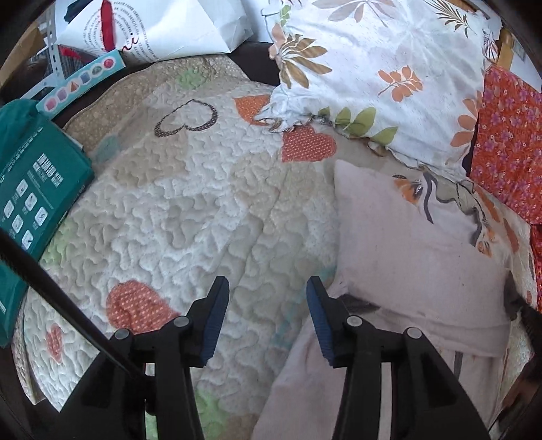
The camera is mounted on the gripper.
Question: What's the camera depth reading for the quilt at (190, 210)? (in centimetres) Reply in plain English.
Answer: Judging by eye, the quilt at (190, 210) is 21.1cm from the camera.

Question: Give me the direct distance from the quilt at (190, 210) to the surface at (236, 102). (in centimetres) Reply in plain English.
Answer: Between the quilt at (190, 210) and the surface at (236, 102), the distance is 23.5cm.

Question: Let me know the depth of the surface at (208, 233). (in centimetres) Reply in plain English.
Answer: The estimated depth of the surface at (208, 233) from the camera is 19.8cm.

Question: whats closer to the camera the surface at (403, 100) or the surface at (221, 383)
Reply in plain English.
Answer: The nearer to the camera, of the surface at (403, 100) and the surface at (221, 383), is the surface at (221, 383).

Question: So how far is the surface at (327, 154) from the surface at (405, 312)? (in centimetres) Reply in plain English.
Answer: The vector from the surface at (327, 154) to the surface at (405, 312) has a length of 22.6cm.

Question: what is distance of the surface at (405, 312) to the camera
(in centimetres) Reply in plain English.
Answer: The estimated depth of the surface at (405, 312) from the camera is 17.3cm.

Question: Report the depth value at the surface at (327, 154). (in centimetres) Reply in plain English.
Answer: From the lens, the surface at (327, 154) is about 27.3cm away.

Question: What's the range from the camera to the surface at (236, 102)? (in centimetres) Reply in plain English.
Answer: The camera is separated from the surface at (236, 102) by 32.2cm.

